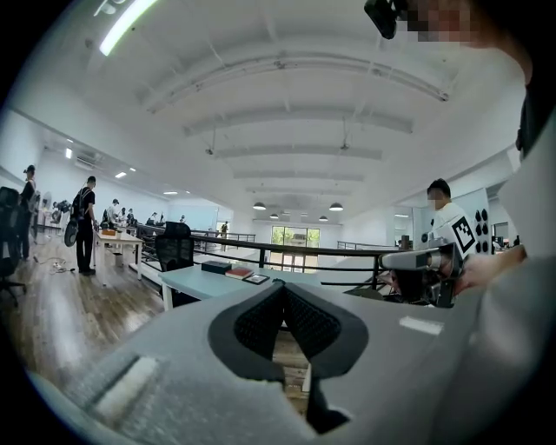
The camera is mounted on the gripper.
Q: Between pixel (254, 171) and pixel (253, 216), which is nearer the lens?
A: Pixel (254, 171)
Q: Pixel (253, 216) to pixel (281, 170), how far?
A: About 3.73 m
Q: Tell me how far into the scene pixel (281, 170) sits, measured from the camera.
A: About 4.94 m
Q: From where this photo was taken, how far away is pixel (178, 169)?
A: About 2.91 m
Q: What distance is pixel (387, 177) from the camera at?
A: About 3.57 m
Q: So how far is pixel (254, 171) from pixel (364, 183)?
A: About 4.60 m
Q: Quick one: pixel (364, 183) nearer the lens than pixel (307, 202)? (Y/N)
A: Y
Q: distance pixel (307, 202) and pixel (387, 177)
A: About 3.94 m
